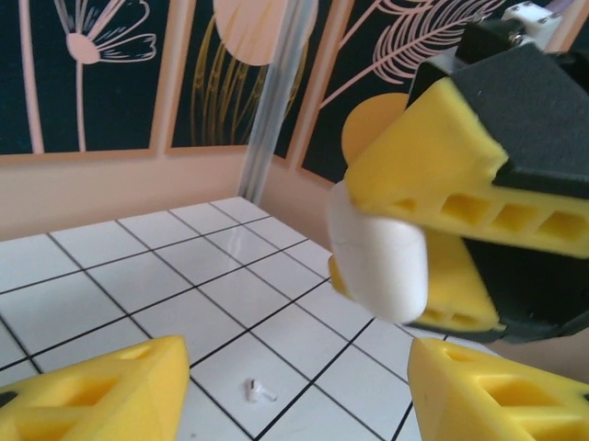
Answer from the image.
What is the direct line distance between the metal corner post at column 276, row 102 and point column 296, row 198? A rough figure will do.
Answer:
21cm
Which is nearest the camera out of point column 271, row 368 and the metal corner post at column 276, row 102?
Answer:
point column 271, row 368
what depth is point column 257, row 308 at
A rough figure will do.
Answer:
50cm
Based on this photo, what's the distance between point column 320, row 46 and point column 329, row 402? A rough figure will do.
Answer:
62cm
